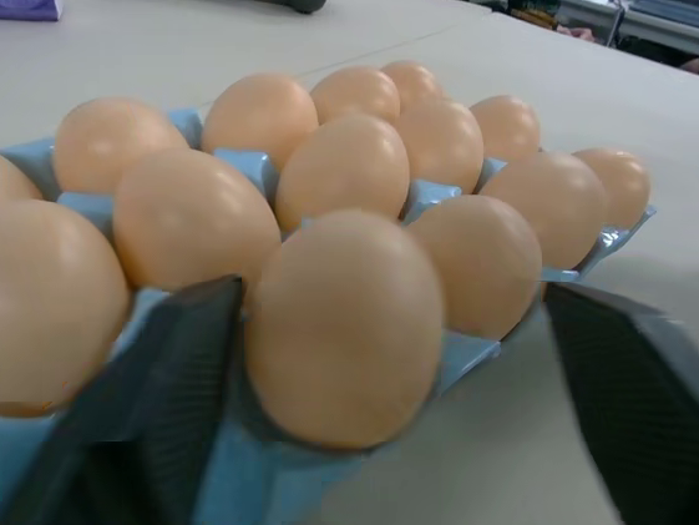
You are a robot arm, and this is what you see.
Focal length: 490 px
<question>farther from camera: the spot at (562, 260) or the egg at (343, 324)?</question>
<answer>the spot at (562, 260)</answer>
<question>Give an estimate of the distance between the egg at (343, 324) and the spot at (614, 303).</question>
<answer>approx. 4.5 cm</answer>
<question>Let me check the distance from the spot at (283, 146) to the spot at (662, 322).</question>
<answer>approx. 13.5 cm</answer>
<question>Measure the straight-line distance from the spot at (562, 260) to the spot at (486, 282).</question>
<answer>approx. 6.1 cm</answer>
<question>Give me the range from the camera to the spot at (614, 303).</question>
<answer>approx. 8.0 cm</answer>
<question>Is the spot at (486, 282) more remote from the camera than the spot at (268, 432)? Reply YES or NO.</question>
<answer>YES</answer>
